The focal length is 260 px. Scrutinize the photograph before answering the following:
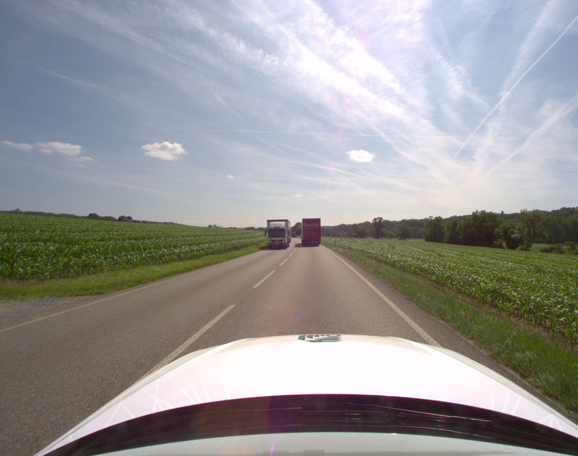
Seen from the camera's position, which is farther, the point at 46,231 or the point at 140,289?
the point at 46,231

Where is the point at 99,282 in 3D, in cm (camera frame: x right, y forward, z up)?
(-631, 962, -183)

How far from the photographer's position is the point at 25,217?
41.4 m

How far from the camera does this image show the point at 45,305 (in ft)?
23.0

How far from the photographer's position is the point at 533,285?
9.14 m

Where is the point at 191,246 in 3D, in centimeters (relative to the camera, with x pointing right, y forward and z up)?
(-848, 2452, -163)

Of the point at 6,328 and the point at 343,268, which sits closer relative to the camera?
the point at 6,328

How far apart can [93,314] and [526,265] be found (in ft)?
75.3

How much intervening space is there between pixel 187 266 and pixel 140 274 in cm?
221

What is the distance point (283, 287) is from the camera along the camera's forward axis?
25.7ft

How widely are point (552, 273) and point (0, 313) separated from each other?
23123 millimetres

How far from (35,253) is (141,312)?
9.29 m

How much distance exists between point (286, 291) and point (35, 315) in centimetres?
535

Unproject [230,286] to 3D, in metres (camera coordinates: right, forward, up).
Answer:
(-1.75, 8.38, -1.80)

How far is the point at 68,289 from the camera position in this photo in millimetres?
8574

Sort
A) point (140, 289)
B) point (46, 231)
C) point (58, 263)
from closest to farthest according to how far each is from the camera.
point (140, 289) → point (58, 263) → point (46, 231)

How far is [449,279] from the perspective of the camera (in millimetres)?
10901

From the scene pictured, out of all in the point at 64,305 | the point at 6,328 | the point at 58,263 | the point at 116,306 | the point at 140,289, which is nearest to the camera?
the point at 6,328

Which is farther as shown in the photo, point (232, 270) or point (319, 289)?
point (232, 270)

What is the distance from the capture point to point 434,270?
1246cm

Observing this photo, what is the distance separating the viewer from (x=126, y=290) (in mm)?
8451

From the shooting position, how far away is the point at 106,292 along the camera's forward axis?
27.3ft

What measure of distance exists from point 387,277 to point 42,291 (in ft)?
34.3
